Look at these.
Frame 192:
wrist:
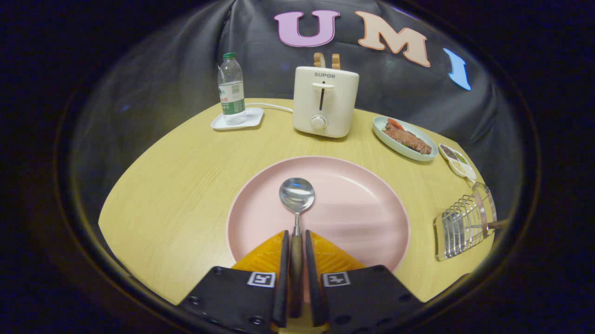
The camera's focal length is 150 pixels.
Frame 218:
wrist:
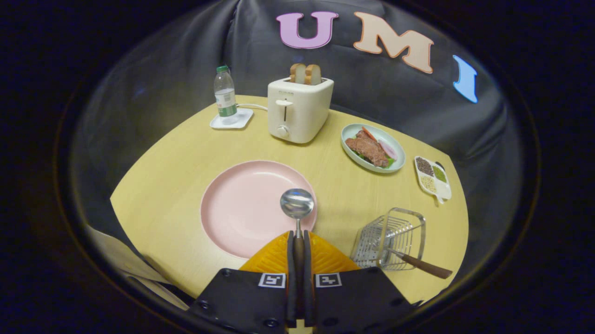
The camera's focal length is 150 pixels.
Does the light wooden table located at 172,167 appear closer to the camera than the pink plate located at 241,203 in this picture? No.
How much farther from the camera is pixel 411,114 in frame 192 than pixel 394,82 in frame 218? 3.5 inches.
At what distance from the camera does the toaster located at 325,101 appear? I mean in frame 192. ~9.8 inches.
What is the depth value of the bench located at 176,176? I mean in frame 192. ~8.5 inches.
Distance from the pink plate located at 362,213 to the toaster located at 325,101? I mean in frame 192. ~8.9 inches.
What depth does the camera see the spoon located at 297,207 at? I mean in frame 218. ~6.9 inches.
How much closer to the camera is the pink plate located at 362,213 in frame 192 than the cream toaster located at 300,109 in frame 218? 4.9 inches.
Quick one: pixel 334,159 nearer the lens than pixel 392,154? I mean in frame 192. Yes.
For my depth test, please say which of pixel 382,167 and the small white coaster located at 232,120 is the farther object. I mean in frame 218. The small white coaster located at 232,120.
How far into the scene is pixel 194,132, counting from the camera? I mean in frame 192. ~13.0 inches.
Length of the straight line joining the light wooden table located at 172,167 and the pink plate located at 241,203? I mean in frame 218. ~10.4 inches.
